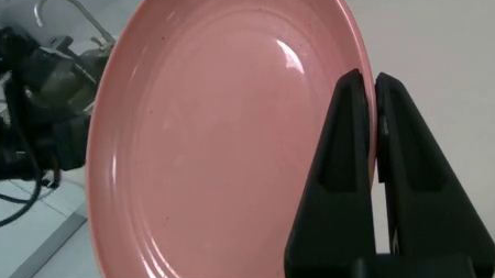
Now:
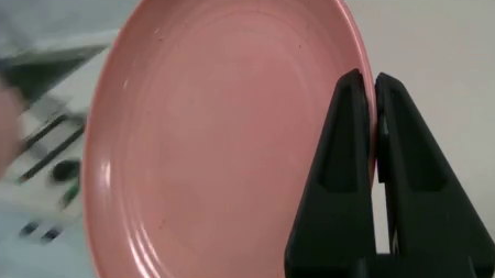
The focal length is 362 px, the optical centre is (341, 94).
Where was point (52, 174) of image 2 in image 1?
hidden
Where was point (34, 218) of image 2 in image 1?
hidden
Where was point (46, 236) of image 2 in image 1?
hidden
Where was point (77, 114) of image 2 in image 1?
hidden
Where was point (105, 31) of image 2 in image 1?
hidden
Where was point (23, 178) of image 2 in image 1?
hidden
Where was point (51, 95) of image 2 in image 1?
hidden
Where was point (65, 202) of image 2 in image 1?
hidden
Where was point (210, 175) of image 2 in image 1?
[226, 206]
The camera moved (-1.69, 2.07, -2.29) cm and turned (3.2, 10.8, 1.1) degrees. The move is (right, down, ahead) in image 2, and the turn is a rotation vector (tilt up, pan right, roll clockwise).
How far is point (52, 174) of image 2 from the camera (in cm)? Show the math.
Match in image 1: hidden, so can't triangulate
Depth by eye ≈ 59.2 cm
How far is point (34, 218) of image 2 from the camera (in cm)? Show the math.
Match in image 1: hidden, so can't triangulate
Depth by eye ≈ 52.7 cm
